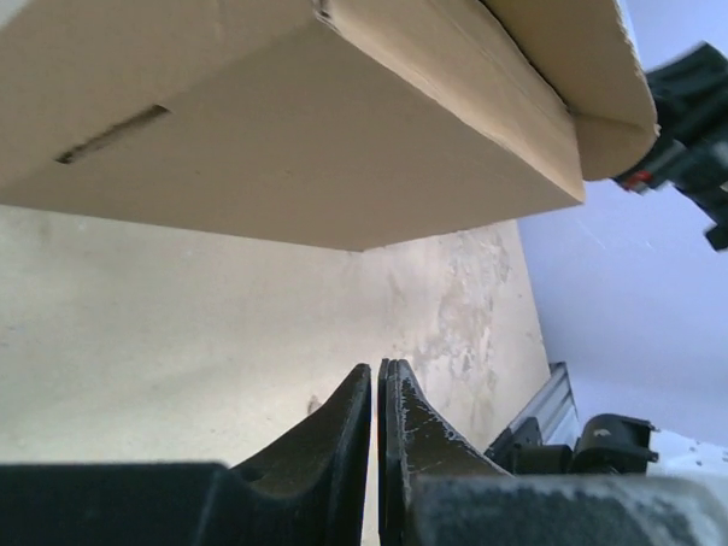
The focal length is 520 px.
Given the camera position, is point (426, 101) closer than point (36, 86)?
Yes

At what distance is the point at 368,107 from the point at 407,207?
0.132 metres

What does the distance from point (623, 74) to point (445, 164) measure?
0.102 meters

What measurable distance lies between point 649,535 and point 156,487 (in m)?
0.032

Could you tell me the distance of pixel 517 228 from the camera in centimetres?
83.0

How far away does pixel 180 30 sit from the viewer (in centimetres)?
14.3

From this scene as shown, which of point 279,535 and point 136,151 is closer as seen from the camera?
point 279,535

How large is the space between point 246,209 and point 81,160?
0.090 metres

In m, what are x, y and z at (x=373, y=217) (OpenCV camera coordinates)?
(0.006, -0.033, 0.307)

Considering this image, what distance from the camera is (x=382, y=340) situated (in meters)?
0.430

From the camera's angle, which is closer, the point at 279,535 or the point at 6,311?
the point at 279,535

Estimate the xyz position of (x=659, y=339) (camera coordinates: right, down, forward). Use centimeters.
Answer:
(44.1, 9.9, 72.9)

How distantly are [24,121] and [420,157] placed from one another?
0.475 feet

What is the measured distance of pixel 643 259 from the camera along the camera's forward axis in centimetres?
73.1

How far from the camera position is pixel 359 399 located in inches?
4.51

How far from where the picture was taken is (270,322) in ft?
1.098

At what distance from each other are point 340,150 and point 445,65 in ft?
0.162

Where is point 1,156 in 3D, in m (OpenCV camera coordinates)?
(-0.137, -0.044, 0.209)

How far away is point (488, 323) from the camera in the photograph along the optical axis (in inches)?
24.15

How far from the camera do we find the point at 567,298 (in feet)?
2.622

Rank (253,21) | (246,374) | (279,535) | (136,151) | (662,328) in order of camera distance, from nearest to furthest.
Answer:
(279,535), (253,21), (136,151), (246,374), (662,328)

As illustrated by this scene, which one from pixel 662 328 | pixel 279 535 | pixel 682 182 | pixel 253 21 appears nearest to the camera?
pixel 279 535

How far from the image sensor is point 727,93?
31.7cm
